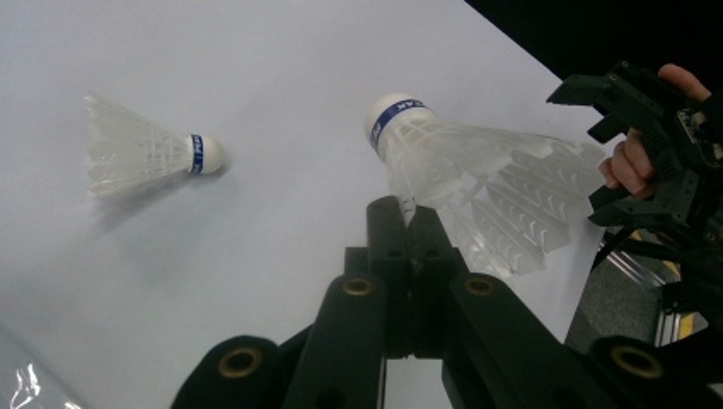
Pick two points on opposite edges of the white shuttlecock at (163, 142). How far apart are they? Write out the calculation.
Real size: about 7.3 cm
Opposite edges: (89, 145), (215, 140)
Size in pixels = sqrt((215 - 89)^2 + (145 - 140)^2) = 126 px
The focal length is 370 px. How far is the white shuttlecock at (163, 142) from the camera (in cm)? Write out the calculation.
Distance from the camera = focal length * real size / size in pixels = 370 * 7.3 / 126 = 21.4 cm
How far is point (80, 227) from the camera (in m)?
0.23
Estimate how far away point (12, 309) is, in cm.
19.9
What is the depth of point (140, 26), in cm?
29.4
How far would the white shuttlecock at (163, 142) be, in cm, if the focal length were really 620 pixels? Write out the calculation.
Distance from the camera = focal length * real size / size in pixels = 620 * 7.3 / 126 = 35.9 cm
